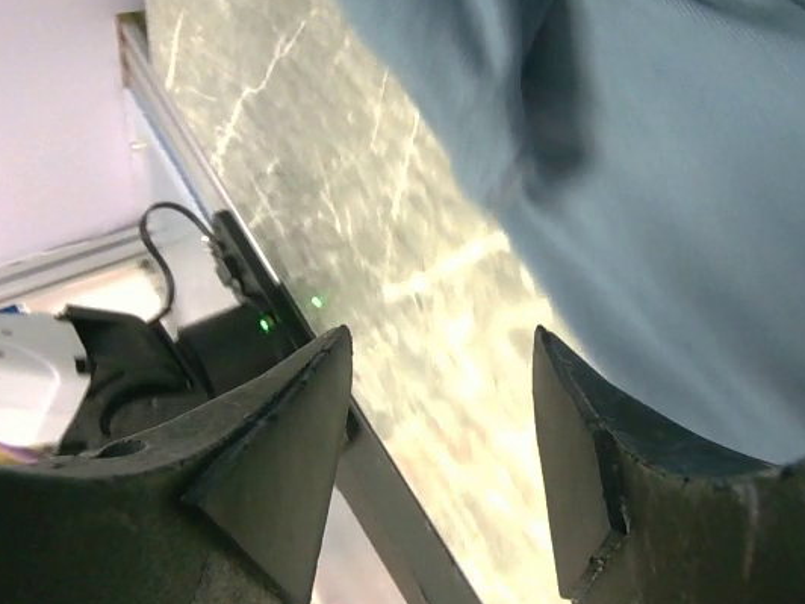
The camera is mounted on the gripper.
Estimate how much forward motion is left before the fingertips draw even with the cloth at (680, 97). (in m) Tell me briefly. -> Looks like 0.039m.
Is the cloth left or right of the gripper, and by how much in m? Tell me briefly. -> Something like 0.057m to the right.
